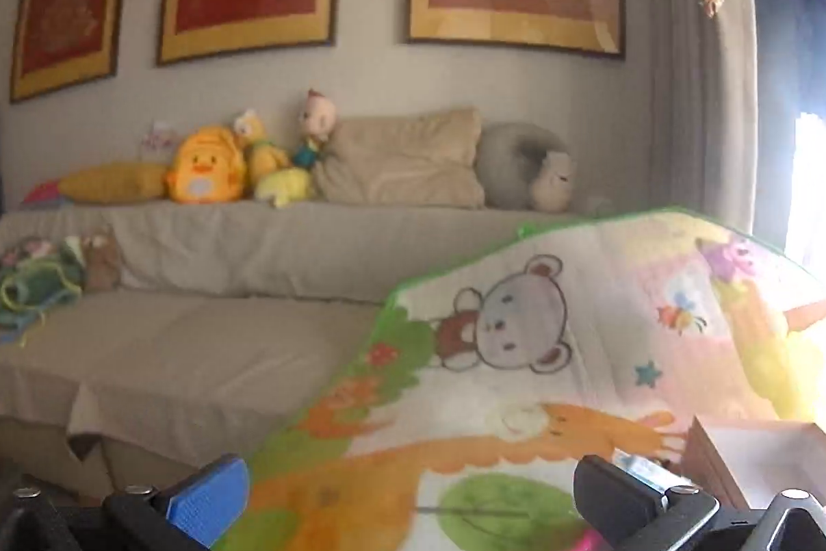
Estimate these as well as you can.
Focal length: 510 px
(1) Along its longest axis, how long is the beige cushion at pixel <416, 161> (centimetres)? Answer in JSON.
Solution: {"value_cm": 43.3}
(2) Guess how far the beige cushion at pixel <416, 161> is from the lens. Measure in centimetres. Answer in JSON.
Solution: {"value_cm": 138.3}
